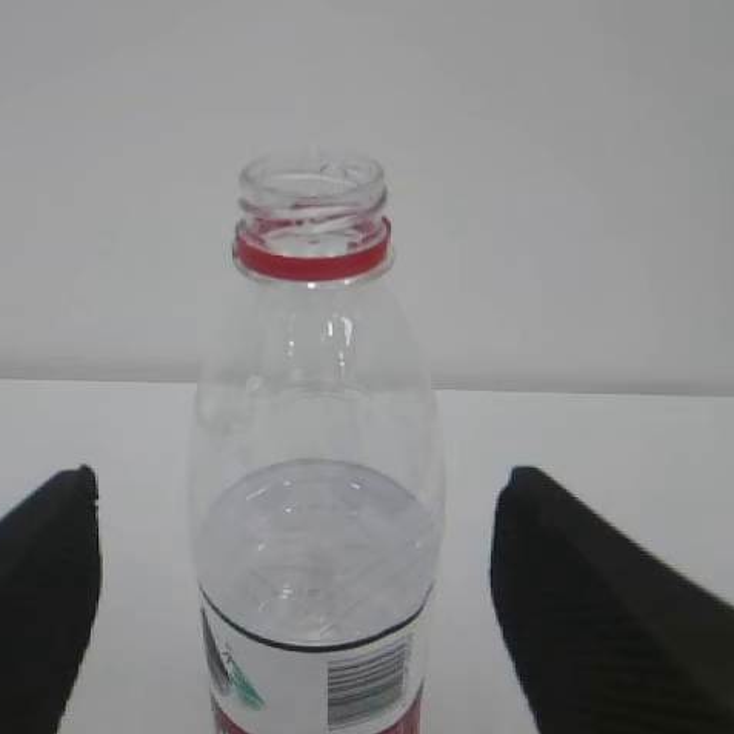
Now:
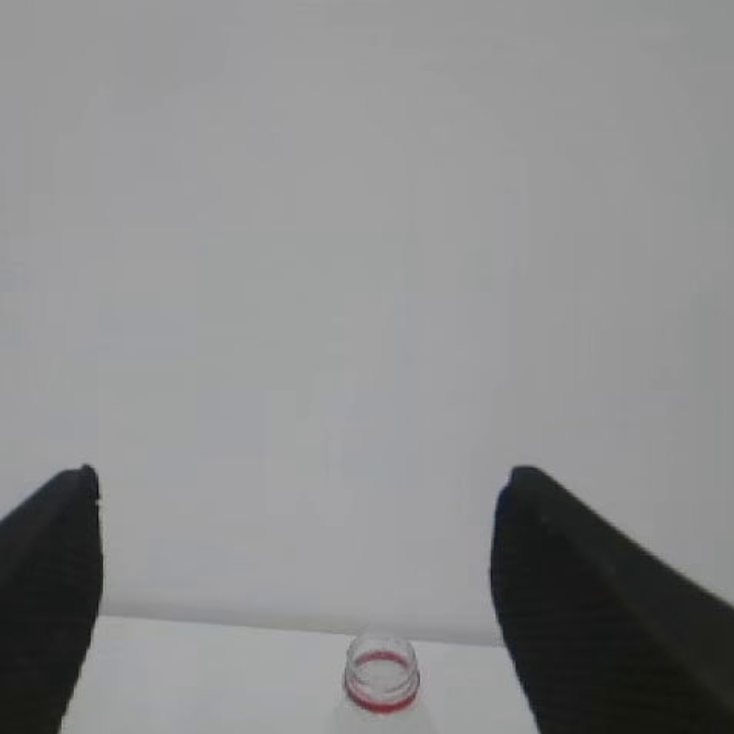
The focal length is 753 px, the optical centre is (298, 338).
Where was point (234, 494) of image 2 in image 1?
[102, 201]
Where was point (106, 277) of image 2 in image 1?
out of view
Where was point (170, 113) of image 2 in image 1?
out of view
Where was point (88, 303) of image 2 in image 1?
out of view
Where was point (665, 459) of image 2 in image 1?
[703, 114]
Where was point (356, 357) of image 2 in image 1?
out of view
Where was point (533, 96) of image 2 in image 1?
out of view
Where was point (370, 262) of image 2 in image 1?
out of view
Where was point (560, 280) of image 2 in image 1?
out of view
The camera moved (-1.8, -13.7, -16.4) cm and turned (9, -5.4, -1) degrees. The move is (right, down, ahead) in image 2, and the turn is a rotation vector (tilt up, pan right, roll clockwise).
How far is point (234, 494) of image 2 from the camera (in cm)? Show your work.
In image 1: (102, 201)
Lens distortion: small
With the camera's turn undone = (102, 201) rotated by (-9, 5.4, 1) degrees = (180, 320)
Disparity in y = 320 - 494 = -174 px
Pixels from centre = 320 - 338 = -18 px
Depth = (focal length * move down - pixels from centre * move ahead) / disparity = (753 * (-13.7) - (-18) * (-16.4)) / (-174) = (-10316.1 - 295.2) / (-174) = -10611.3 / (-174) = 61.0 cm
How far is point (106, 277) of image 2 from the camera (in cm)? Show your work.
In image 1: out of view, so can't triangulate
Depth by eye ≈ 56.0 cm
